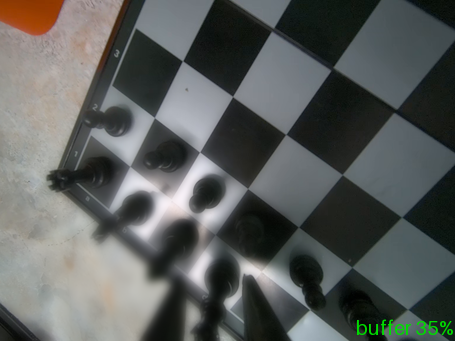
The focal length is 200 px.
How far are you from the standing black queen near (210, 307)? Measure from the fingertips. About 0.8 centimetres
